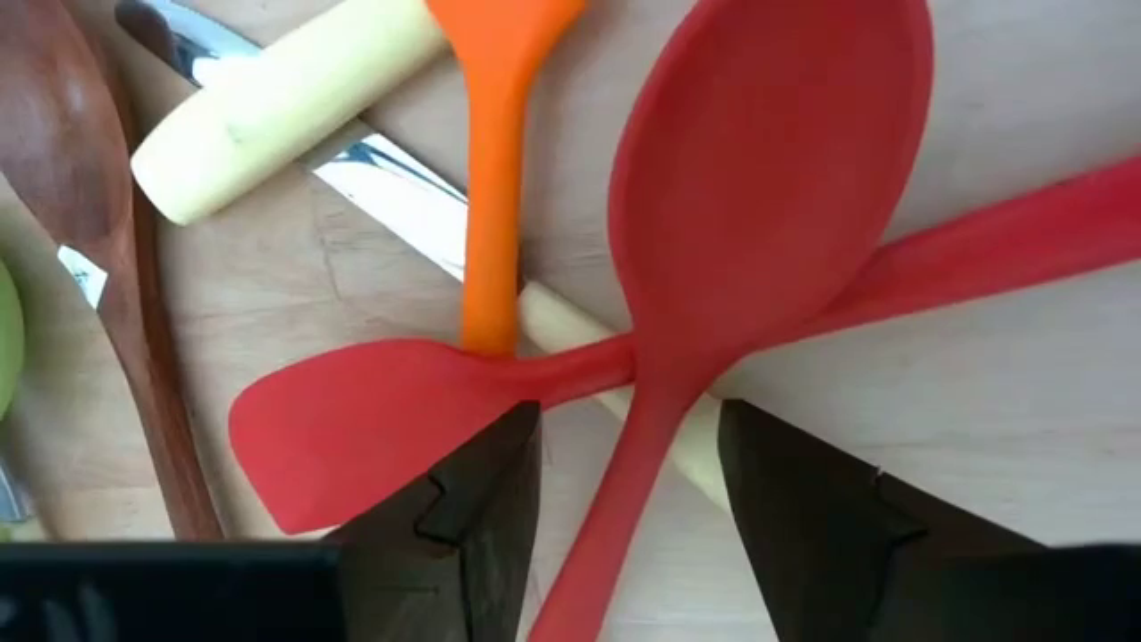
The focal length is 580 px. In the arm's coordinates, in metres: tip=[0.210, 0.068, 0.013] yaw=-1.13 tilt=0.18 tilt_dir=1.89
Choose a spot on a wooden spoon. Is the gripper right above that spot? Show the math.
Wooden spoon: at (65, 170)
Going straight down, the gripper lands at: (632, 402)
Offset right in the image ≈ -0.137 m
Offset up in the image ≈ 0.044 m
Image right, in the arm's axes = (cos(yaw), sin(yaw)) = (cos(-1.13), sin(-1.13)) = (0.427, -0.904)
Image up, in the arm's axes = (-sin(yaw), cos(yaw)) = (0.904, 0.427)
Move = offset right · image right + offset up · image up = -0.137 · (0.427, -0.904) + 0.044 · (0.904, 0.427) = (-0.019, 0.143) m
New position = tip + move = (0.210, 0.068) + (-0.019, 0.143) = (0.191, 0.211) m
Length of the move = √((-0.019)² + 0.143²) = 0.144 m
Lined up (within 0.02 m)? 0.144 ≥ 0.02, so no
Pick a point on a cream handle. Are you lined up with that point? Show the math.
Cream handle: at (262, 115)
Going straight down, the gripper lands at: (632, 402)
Offset right in the image ≈ -0.079 m
Offset up in the image ≈ 0.056 m
Image right, in the arm's axes = (cos(yaw), sin(yaw)) = (cos(-1.13), sin(-1.13)) = (0.427, -0.904)
Image up, in the arm's axes = (-sin(yaw), cos(yaw)) = (0.904, 0.427)
Move = offset right · image right + offset up · image up = -0.079 · (0.427, -0.904) + 0.056 · (0.904, 0.427) = (0.017, 0.095) m
New position = tip + move = (0.210, 0.068) + (0.017, 0.095) = (0.227, 0.163) m
Length of the move = √(0.017² + 0.095²) = 0.097 m
Lined up (within 0.02 m)? 0.097 ≥ 0.02, so no
